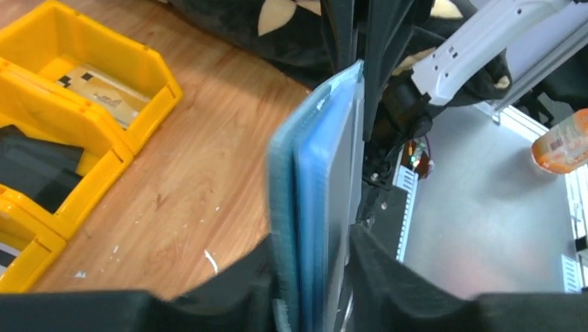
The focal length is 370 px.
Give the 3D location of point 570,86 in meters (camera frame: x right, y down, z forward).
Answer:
(1.522, -0.439, 1.924)

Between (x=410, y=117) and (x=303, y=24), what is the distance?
202mm

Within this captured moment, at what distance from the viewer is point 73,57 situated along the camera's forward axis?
525 mm

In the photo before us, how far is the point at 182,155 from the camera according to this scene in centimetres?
51.2

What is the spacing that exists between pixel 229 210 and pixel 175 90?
179 mm

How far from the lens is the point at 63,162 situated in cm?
44.0

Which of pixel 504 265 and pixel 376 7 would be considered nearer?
pixel 376 7

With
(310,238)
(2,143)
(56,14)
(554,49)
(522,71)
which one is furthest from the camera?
(522,71)

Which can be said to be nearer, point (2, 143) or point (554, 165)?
point (2, 143)

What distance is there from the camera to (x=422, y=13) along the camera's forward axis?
0.205 metres

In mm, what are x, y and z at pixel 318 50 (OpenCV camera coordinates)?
(38, -175, 568)

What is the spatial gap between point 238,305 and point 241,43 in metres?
0.579

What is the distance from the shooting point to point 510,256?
62.1 cm

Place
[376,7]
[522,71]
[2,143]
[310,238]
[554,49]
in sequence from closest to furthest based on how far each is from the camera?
[310,238]
[376,7]
[2,143]
[554,49]
[522,71]

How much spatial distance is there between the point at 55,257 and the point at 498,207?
69.6 centimetres

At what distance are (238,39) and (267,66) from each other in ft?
0.275

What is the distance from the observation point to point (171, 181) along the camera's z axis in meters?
0.488

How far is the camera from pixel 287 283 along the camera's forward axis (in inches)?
3.96

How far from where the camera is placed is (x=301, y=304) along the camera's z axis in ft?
0.342

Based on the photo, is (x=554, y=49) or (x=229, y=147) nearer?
(x=229, y=147)

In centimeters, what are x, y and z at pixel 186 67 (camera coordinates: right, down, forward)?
(-16.6, -15.3, 59.4)

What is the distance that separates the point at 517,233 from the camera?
658 mm

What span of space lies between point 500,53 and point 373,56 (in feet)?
1.383
